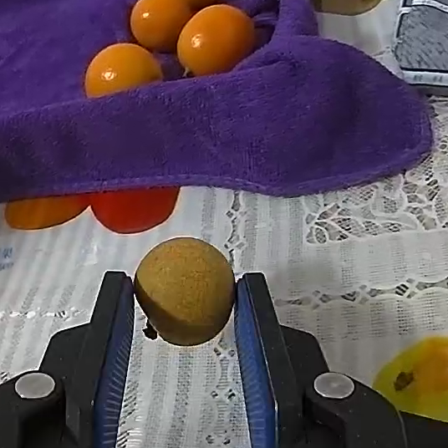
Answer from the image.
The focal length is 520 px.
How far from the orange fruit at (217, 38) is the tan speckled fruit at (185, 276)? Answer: I'd say 13.1 centimeters.
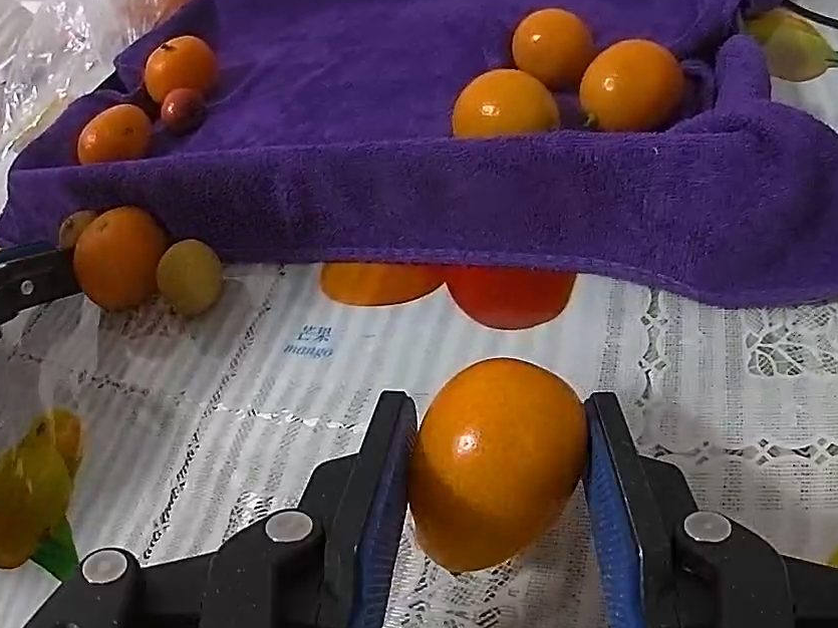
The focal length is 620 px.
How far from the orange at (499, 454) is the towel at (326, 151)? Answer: I'd say 11.3 centimeters.
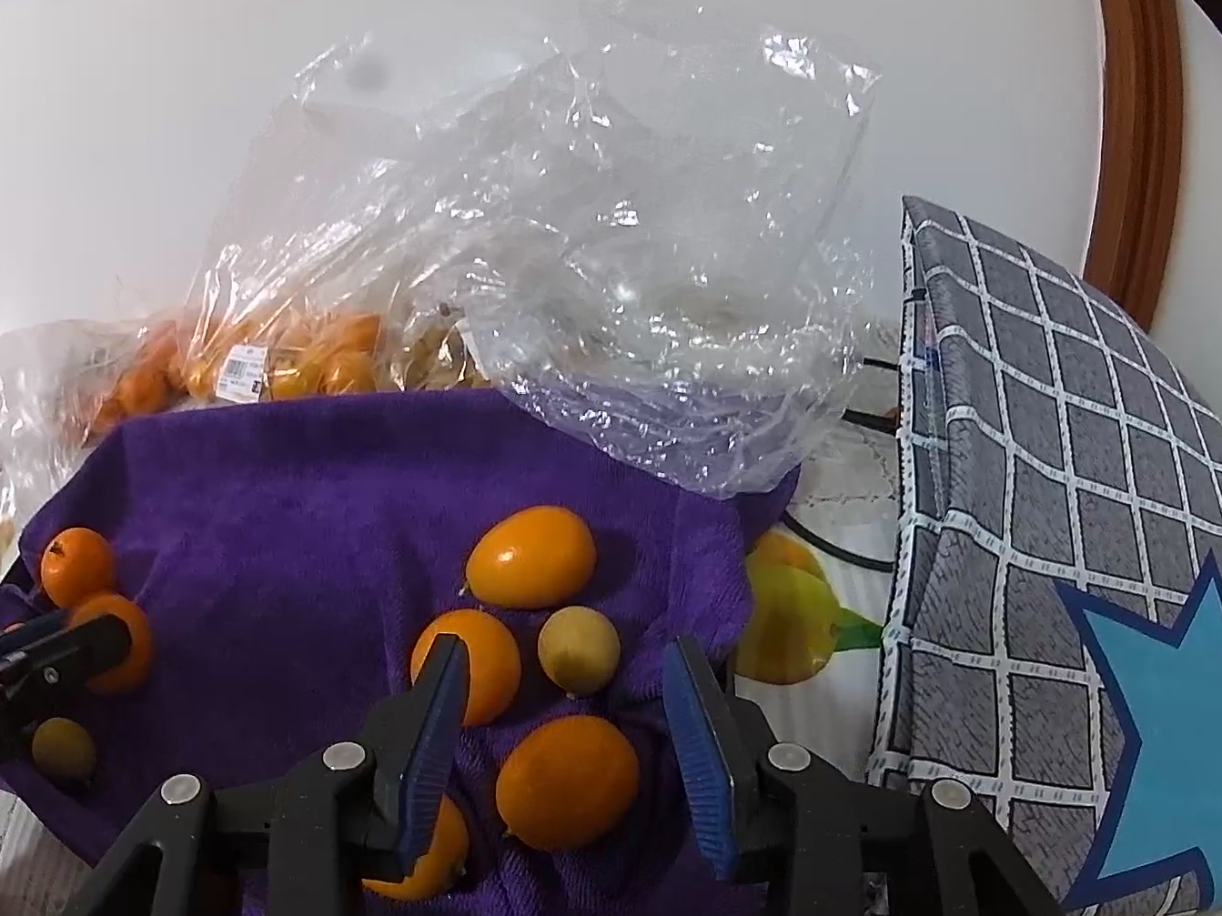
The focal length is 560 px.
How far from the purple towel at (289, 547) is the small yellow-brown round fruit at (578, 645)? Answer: I'd say 14.0 centimeters.
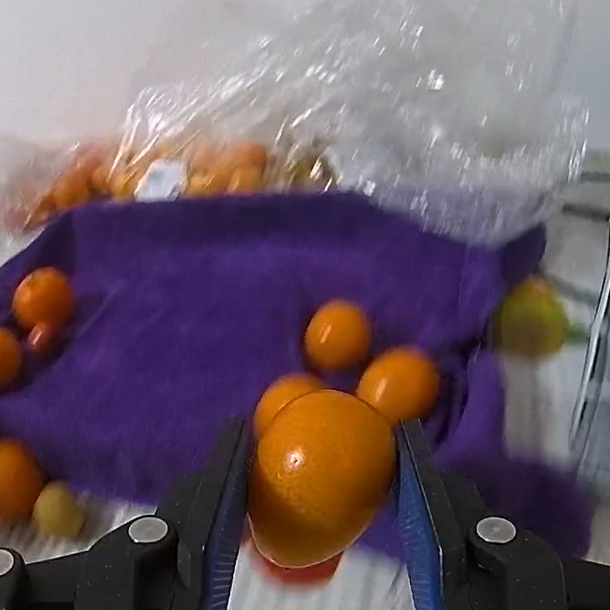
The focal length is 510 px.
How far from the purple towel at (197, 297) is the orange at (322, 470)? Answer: I'd say 23.8 centimeters.
